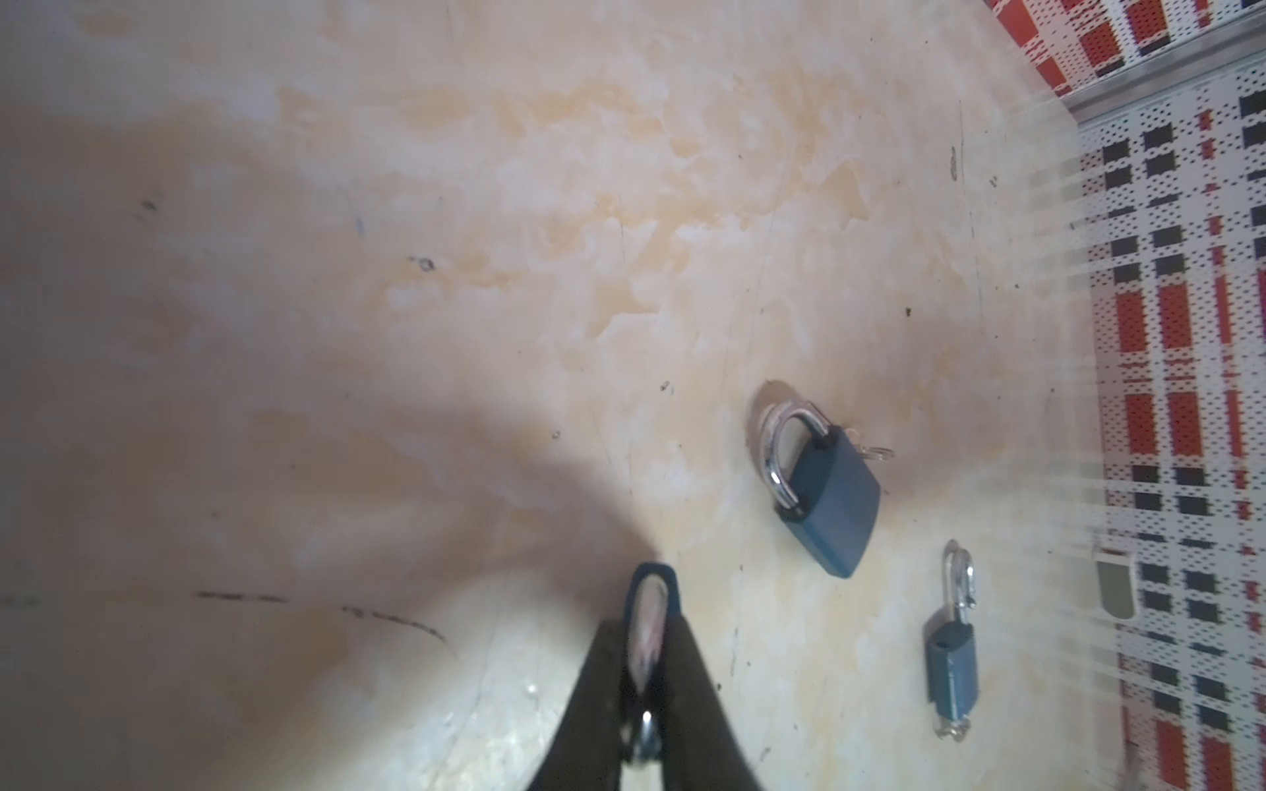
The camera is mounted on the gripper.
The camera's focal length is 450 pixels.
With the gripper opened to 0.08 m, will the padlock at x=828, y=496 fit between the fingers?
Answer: Yes
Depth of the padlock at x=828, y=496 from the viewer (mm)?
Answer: 170
